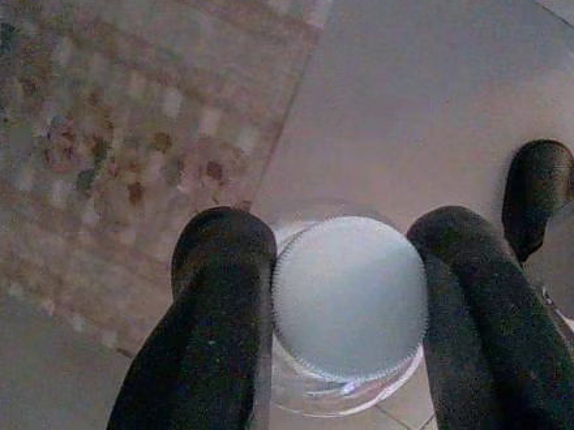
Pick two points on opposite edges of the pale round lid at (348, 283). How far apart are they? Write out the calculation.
True size ≈ 2.7 cm
Opposite edges: (346, 216), (353, 378)
Size in pixels = √((353 - 346)² + (378 - 216)²) = 162 px
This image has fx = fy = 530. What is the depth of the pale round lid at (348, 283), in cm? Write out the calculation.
Depth = focal length × true size / size in pixels = 530 × 2.7 / 162 = 8.8 cm
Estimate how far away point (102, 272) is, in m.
0.738
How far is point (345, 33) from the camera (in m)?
0.610
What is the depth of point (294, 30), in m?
0.620
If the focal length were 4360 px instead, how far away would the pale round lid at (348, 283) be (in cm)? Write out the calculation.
Depth = focal length × true size / size in pixels = 4360 × 2.7 / 162 = 72.7 cm
